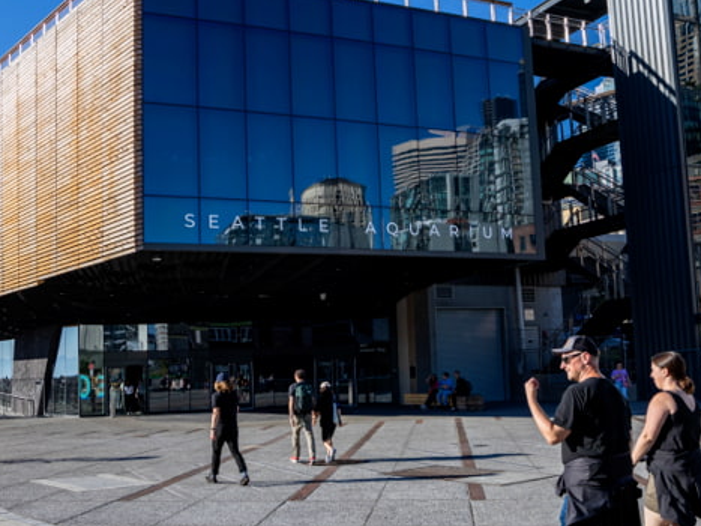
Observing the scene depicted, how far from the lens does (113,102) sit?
73.0ft

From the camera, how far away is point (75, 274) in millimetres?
24452

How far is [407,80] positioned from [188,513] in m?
18.8

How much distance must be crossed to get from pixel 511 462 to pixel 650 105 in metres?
22.1

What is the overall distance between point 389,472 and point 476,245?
1358 centimetres

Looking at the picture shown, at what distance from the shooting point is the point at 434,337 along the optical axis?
32406 mm

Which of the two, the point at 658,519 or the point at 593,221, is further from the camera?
the point at 593,221

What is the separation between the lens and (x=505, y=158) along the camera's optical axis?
87.3 feet

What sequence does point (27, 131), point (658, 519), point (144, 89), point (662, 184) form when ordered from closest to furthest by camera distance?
point (658, 519) < point (144, 89) < point (27, 131) < point (662, 184)

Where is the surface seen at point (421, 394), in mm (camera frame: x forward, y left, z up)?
(31209, -2696, -5061)

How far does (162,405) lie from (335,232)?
1282 centimetres

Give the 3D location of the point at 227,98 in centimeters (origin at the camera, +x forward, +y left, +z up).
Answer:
(2296, 353, 470)

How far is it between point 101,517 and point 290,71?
17.0 metres

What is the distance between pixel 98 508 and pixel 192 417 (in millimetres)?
19143

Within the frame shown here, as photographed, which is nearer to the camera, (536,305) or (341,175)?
(341,175)

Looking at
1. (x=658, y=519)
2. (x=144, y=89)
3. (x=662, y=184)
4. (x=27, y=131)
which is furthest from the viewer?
(x=662, y=184)

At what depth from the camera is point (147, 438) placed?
20077 mm

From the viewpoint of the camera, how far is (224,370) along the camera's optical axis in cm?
3289

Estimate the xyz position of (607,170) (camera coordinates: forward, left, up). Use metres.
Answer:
(37.35, -11.62, 4.19)

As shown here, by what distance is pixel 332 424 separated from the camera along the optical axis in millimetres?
14364

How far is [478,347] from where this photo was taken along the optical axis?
33.5 meters

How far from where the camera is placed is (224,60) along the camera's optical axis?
2311cm

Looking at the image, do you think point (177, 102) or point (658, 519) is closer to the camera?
point (658, 519)
